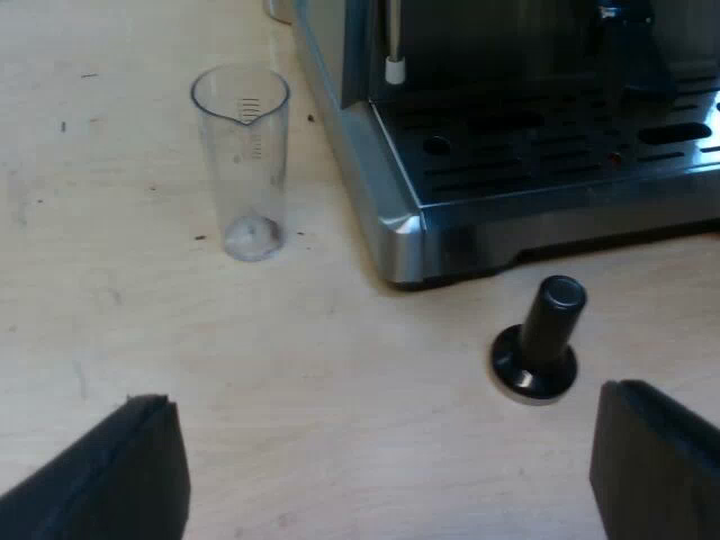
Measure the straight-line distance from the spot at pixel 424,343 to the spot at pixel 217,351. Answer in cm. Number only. 12.1
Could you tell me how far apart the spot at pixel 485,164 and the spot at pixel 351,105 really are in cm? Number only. 10.6
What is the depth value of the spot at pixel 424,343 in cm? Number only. 40.6
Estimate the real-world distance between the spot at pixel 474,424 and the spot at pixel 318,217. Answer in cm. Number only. 18.3
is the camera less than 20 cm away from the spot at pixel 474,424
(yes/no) No.
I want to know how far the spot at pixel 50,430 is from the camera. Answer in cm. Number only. 35.4
